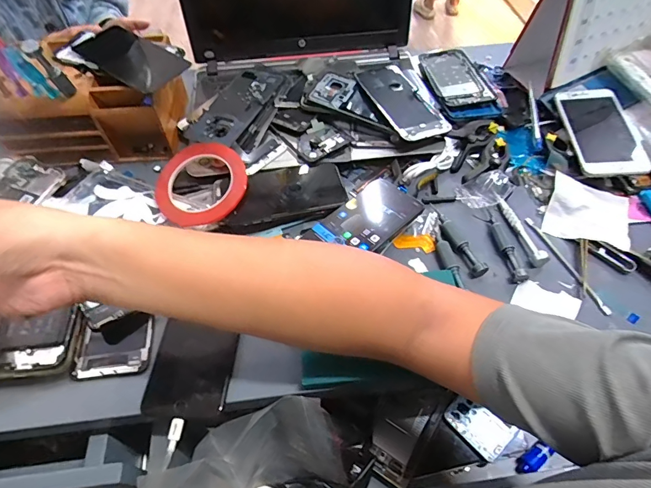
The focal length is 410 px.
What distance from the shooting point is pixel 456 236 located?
46.7 cm

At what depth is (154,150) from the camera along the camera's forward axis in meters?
0.561

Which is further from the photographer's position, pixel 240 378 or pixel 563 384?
pixel 240 378

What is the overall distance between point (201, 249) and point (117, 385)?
189 mm

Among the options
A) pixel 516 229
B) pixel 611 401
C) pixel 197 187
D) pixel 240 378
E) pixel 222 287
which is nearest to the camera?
pixel 611 401

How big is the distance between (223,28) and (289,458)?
2.822 feet

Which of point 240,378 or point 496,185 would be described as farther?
point 496,185

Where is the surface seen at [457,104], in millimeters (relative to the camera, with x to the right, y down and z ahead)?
(185, -195, 568)

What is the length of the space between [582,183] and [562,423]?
0.350 meters

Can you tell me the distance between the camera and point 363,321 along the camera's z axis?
313 millimetres

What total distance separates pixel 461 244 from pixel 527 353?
20.7cm

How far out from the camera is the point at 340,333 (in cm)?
31.6

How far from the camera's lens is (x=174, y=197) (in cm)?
49.6

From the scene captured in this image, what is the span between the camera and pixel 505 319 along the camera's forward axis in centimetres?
28.9

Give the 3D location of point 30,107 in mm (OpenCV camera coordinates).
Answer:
(-350, -162, 482)

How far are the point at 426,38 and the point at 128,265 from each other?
7.498ft

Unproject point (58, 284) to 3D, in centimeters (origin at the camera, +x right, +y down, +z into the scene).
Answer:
(-17.8, 2.7, 27.0)

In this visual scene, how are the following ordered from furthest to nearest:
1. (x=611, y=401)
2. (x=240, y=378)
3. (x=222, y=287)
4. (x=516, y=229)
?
(x=516, y=229) → (x=240, y=378) → (x=222, y=287) → (x=611, y=401)

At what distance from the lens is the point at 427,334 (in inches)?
12.26

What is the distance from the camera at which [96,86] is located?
0.492m

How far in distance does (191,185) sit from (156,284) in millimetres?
262

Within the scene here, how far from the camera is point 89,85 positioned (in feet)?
1.615

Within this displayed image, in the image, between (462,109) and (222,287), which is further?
(462,109)
